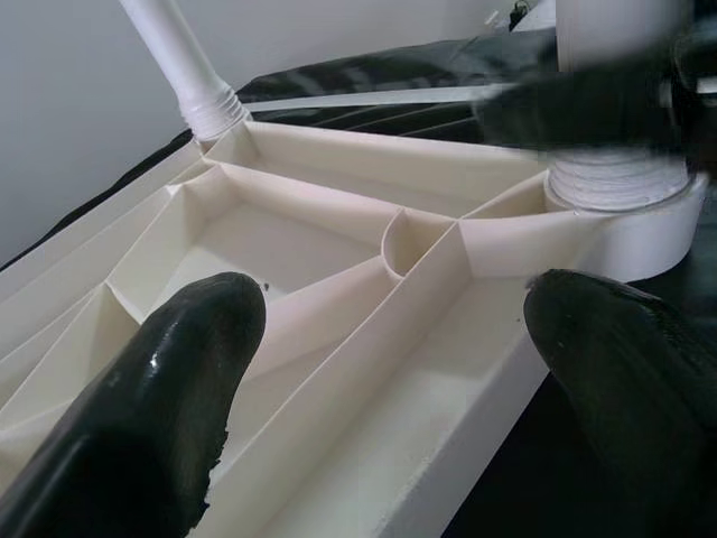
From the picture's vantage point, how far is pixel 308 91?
1.502ft

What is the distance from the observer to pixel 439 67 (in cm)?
39.8

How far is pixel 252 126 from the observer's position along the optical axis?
0.357 meters

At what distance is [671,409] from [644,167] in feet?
0.374

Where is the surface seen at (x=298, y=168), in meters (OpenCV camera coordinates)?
(-0.046, -0.072, 0.333)

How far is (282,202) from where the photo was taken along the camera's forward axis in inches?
11.21

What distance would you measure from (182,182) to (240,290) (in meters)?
0.270

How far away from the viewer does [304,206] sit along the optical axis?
0.887 ft

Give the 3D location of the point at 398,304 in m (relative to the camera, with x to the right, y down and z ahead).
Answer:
(0.014, 0.015, 0.173)

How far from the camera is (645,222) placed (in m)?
0.157

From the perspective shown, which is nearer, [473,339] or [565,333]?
[565,333]

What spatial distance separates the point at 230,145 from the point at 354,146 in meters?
0.126

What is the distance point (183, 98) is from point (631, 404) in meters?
0.370

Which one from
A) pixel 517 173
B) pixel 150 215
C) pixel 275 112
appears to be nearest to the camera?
pixel 517 173

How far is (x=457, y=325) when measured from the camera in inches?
6.94

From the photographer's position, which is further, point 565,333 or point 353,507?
point 353,507

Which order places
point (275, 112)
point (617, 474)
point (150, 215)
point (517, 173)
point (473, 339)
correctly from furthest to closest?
point (275, 112), point (150, 215), point (517, 173), point (473, 339), point (617, 474)

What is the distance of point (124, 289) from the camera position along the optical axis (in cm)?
25.3

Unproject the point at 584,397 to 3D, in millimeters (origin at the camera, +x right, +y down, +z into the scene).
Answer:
(40, 24, 81)

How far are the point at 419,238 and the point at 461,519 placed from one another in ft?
0.366

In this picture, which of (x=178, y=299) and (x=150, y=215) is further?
(x=150, y=215)

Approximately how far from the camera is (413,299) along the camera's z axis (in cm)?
17.6
